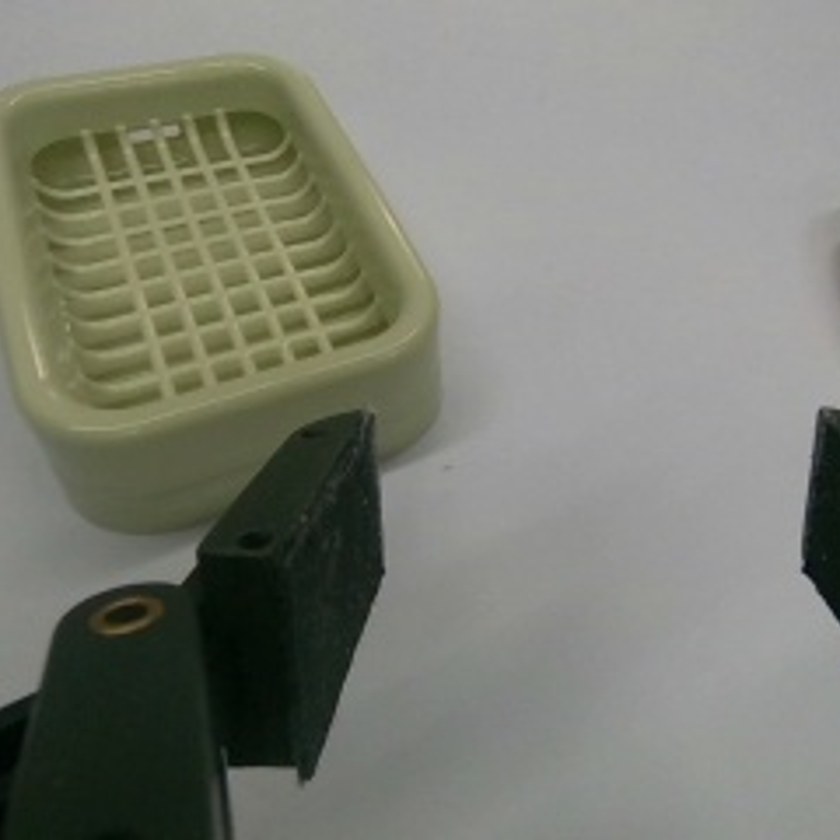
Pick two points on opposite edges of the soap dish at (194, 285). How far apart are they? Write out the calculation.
True size ≈ 8.3 cm
Edge pixels: (0, 328), (407, 241)
Size in the image = √((407 - 0)² + (328 - 241)²) = 416 px
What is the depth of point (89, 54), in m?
0.26
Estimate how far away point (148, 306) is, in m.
0.18
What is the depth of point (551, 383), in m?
0.20
